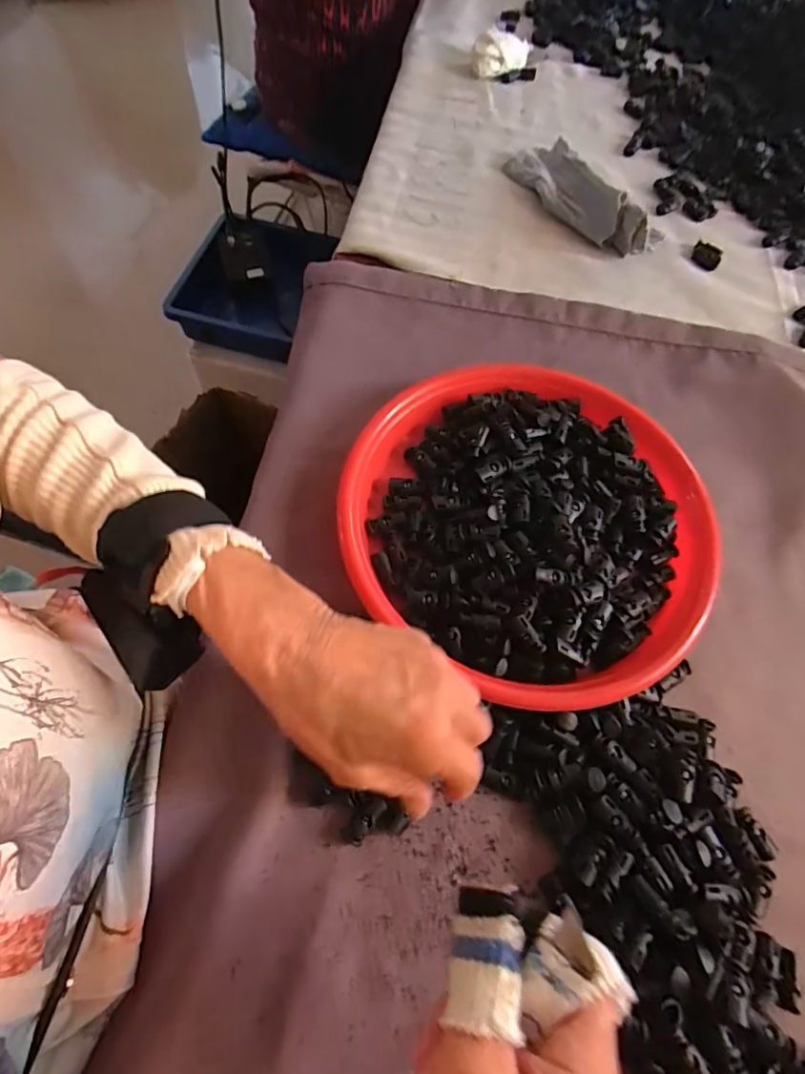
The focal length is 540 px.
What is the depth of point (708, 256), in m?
0.53
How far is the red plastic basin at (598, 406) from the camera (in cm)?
38.0
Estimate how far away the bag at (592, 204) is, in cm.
54.2
